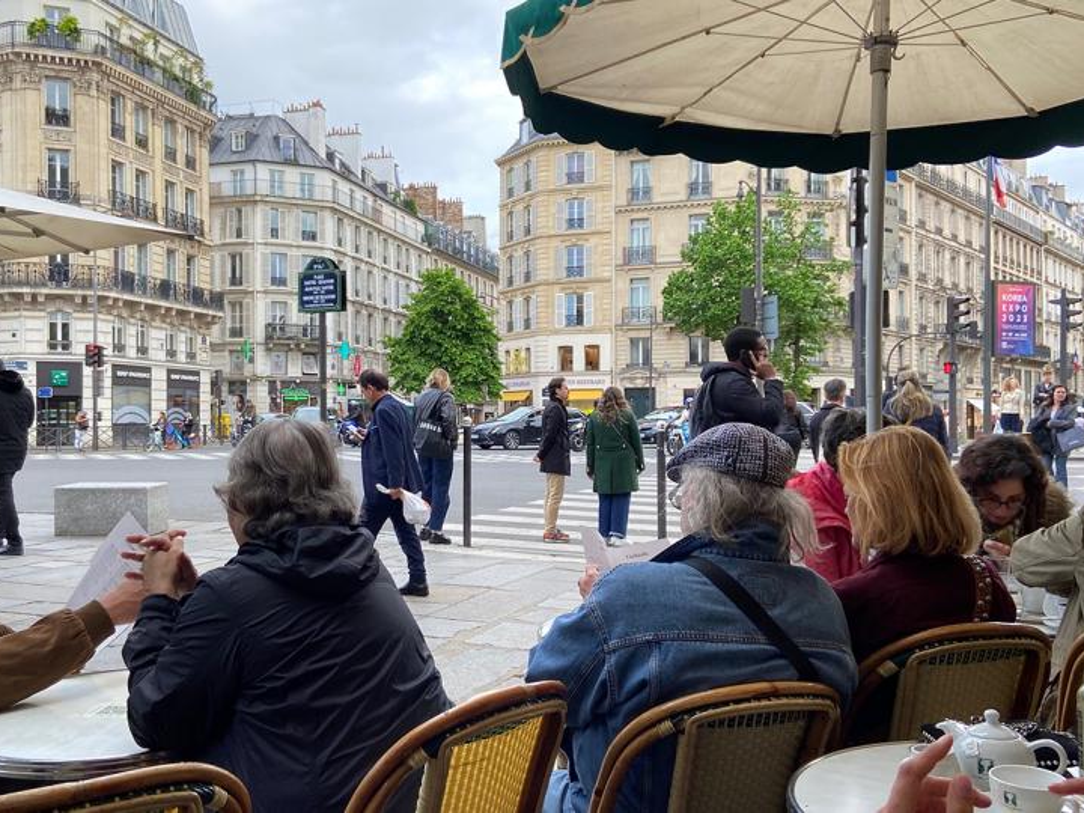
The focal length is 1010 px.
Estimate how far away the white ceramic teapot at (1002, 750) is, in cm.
166.1
